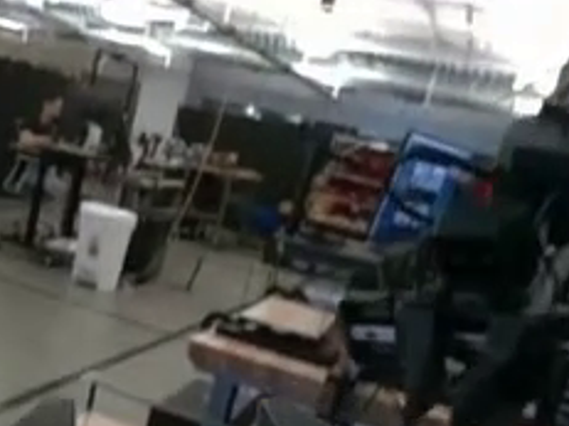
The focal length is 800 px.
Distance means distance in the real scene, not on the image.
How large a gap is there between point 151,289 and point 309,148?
1.495 m

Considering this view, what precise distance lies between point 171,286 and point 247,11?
2034 millimetres

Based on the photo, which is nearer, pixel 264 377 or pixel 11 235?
pixel 264 377

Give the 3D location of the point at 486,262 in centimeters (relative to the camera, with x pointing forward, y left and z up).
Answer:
(55.1, -12.5, -3.3)

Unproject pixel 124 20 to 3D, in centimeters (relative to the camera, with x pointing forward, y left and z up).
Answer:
(575.9, 115.2, 137.3)

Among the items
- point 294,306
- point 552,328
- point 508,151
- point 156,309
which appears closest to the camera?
point 552,328

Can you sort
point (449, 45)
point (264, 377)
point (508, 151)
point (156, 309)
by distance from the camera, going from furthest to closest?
point (449, 45) → point (156, 309) → point (264, 377) → point (508, 151)

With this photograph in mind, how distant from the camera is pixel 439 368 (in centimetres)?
54.0

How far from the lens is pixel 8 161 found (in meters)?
5.685

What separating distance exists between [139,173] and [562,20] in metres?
2.903

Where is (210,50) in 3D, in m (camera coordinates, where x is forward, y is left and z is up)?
(5.807, 0.543, 1.142)

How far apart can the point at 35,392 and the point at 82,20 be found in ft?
10.426

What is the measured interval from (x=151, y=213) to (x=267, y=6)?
1.620 m

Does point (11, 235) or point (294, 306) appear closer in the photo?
point (294, 306)

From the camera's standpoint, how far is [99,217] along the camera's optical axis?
541.9cm

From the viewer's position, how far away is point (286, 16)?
575.5cm

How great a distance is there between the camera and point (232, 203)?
5859 mm

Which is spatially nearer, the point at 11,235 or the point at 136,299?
the point at 136,299

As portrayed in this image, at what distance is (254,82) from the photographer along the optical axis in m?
5.831

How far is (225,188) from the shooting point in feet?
19.028

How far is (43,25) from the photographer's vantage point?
5692 mm

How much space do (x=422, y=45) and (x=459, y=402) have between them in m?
5.440

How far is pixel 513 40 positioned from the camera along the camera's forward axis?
5722 millimetres
